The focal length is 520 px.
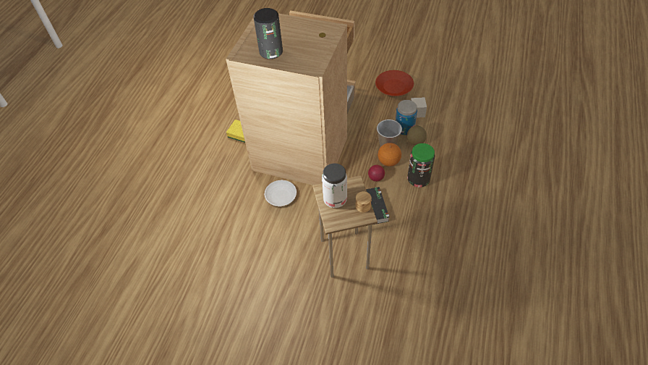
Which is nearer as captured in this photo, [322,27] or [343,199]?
[343,199]

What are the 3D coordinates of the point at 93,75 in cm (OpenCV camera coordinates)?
(-95.7, -44.3, 215.6)

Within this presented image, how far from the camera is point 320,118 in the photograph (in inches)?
58.83

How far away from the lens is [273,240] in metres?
1.64

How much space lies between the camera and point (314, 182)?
5.756 ft

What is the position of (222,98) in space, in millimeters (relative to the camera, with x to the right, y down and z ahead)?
(-400, -329, 2043)

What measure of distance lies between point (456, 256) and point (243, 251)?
0.66m

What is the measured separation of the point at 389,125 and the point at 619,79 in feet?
3.16

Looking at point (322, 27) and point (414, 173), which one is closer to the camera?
point (322, 27)

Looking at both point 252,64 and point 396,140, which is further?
point 396,140

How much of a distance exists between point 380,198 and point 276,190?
0.35 m

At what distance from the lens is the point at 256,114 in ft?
5.15

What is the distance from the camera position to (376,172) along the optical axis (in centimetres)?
172.4

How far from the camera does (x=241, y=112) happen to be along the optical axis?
1587 mm

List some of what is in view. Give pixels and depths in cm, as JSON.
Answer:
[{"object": "plate", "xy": [394, 82], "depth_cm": 205.7}, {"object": "jar", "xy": [335, 185], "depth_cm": 129.3}, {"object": "ball", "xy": [376, 173], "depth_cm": 172.4}, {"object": "can", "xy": [268, 32], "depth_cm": 135.3}]

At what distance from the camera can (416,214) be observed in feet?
5.51

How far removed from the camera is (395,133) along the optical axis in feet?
6.08

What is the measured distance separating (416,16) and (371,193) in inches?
40.53
